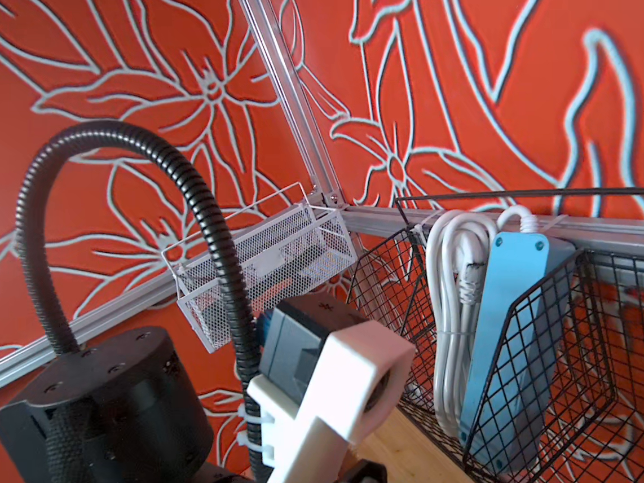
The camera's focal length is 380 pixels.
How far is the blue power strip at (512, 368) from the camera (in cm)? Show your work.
Actual size ≈ 15.8 cm
Edges: (494, 472), (537, 234)
Apparent size = √((537 - 494)² + (472 - 234)²) = 242 px
Distance from the camera = focal length × actual size / apparent size = 380 × 15.8 / 242 = 24.8 cm
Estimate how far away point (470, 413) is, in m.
0.295
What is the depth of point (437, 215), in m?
0.438
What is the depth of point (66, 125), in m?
0.529
